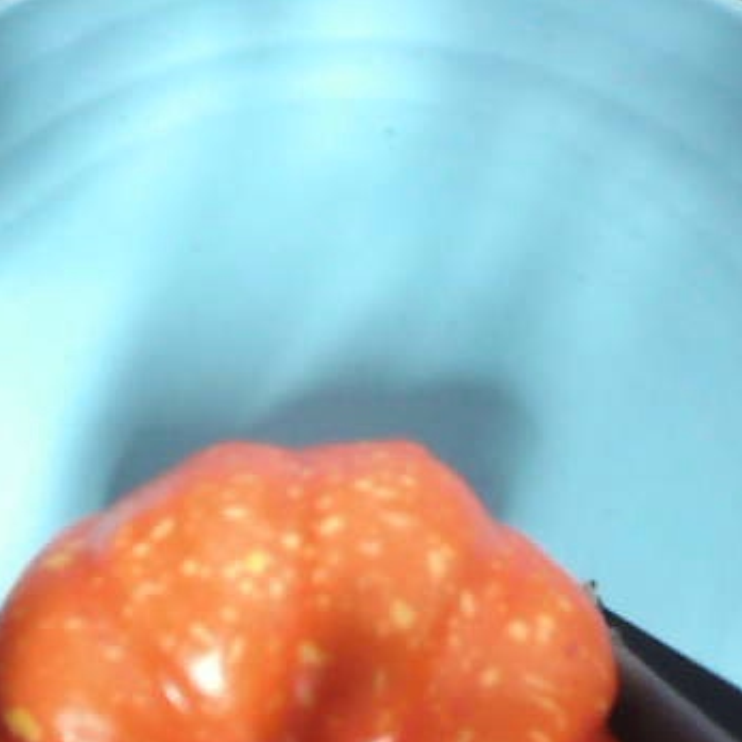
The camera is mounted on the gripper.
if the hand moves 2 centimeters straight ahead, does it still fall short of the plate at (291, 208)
Yes
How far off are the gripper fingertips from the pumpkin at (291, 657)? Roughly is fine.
Approximately 4 centimeters
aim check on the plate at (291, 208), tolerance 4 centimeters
No
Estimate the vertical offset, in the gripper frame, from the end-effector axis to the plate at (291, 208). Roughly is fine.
Up by 5 centimeters
